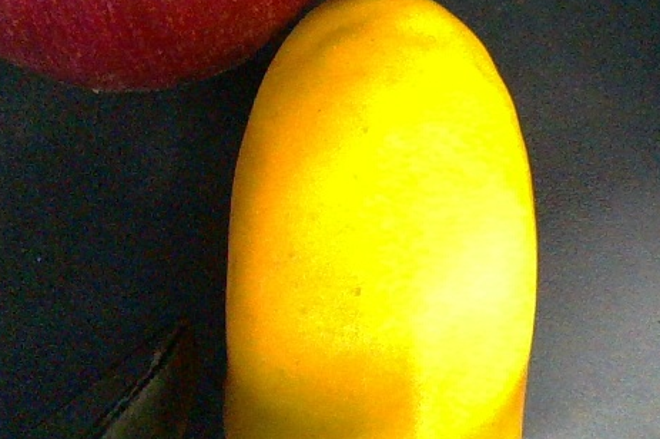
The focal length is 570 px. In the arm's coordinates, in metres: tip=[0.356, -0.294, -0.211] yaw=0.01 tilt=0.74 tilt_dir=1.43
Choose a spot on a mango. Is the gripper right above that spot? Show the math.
Mango: at (379, 267)
Going straight down, the gripper lands at: (417, 329)
Gap right in the image ≈ -0.011 m
Gap up in the image ≈ 0.009 m
Image right, in the arm's axes = (cos(yaw), sin(yaw)) = (cos(0.01), sin(0.01)) = (1.000, 0.010)
Image up, in the arm's axes = (-sin(yaw), cos(yaw)) = (-0.010, 1.000)
Move = gap right × image right + gap up × image up = -0.011 × (1.000, 0.010) + 0.009 × (-0.010, 1.000) = (-0.011, 0.009) m
New position = tip + move = (0.356, -0.294) + (-0.011, 0.009) = (0.345, -0.285) m
Distance to move = √((-0.011)² + 0.009²) = 0.014 m
Lined up (within 0.02 m)? 0.014 < 0.02, so yes
